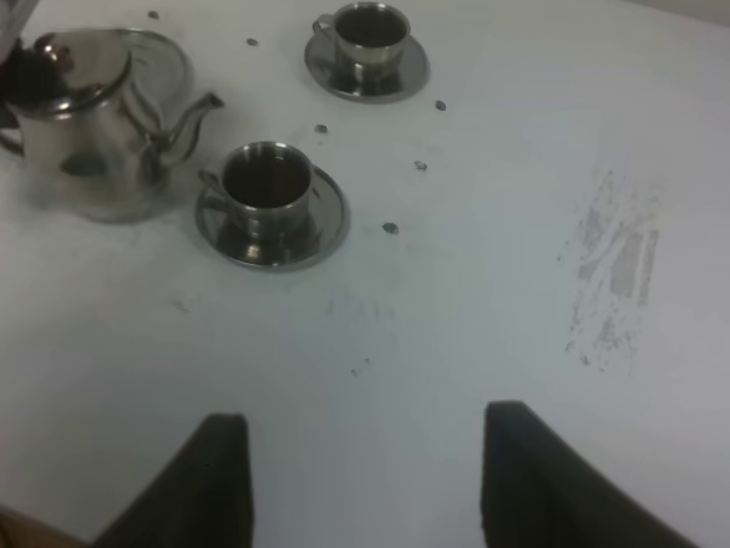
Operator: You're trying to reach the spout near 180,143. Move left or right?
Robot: left
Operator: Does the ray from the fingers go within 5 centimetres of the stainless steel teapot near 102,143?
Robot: no
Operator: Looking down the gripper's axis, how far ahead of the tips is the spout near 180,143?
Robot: 382 millimetres
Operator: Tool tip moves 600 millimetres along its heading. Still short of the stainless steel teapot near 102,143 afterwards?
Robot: no
